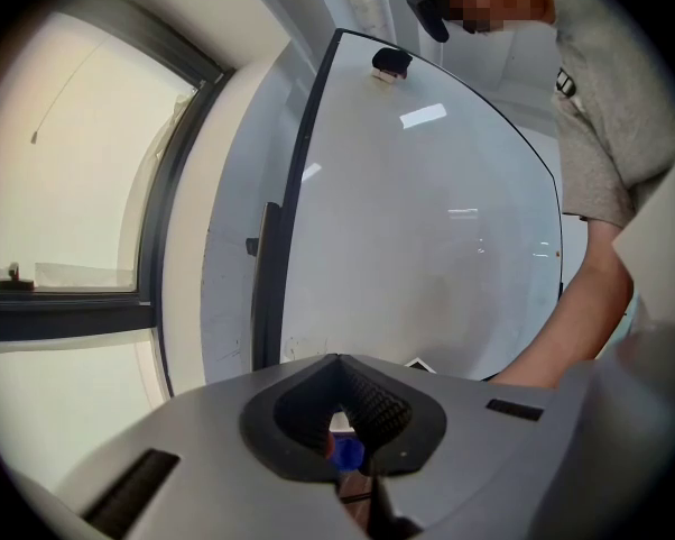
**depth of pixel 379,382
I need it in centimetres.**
Close to 6.9 cm.

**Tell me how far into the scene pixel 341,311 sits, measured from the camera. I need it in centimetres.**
Pixel 341,311 sits about 25.0 cm away.

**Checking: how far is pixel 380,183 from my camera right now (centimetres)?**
About 24.7 cm from the camera.

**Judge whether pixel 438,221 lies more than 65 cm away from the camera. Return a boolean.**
false

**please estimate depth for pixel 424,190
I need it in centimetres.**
Its depth is about 26.3 cm.

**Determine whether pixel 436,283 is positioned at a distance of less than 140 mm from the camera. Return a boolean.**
false

